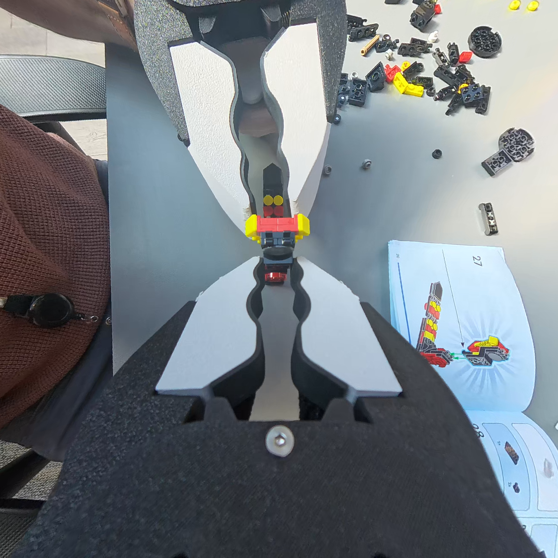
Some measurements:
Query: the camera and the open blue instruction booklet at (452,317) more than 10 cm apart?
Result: yes
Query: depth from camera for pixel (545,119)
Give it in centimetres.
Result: 23 cm
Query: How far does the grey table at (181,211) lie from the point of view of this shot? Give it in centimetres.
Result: 20 cm
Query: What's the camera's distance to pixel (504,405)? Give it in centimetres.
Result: 18 cm
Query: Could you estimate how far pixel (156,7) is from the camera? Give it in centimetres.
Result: 10 cm
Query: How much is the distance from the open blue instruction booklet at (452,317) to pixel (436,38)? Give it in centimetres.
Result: 28 cm
